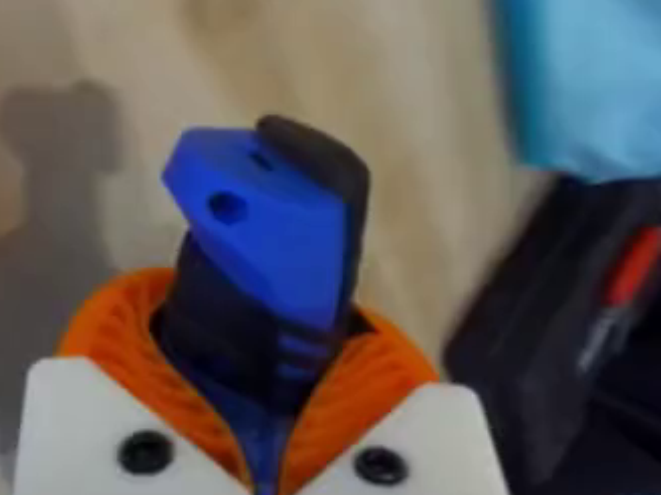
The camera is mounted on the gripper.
Comparing the spot at pixel (x=369, y=371) with the spot at pixel (x=315, y=455), the nearer to the camera is the spot at pixel (x=315, y=455).
The camera's distance to the blue powered screwdriver at (x=254, y=258) comes out to 141 millimetres.
Looking through the camera, the spot at pixel (x=17, y=240) is about 211 millimetres away.
Of the two, the spot at pixel (x=444, y=157) and the spot at pixel (x=31, y=107), the farther is the spot at pixel (x=444, y=157).
